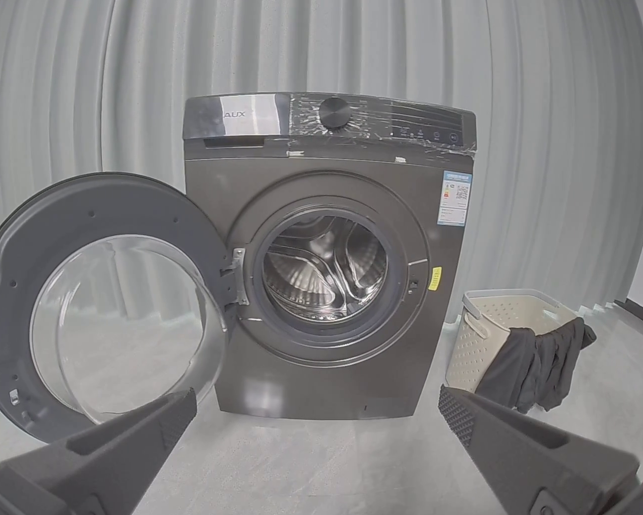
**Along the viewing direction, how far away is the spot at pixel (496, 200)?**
42.3 inches

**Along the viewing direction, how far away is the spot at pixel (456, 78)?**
36.8 inches

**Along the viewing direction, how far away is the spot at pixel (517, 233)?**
44.9 inches

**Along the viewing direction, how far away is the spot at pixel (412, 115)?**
17.6 inches

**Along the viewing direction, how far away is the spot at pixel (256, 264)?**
21.3 inches

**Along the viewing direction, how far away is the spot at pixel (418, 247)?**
21.2 inches

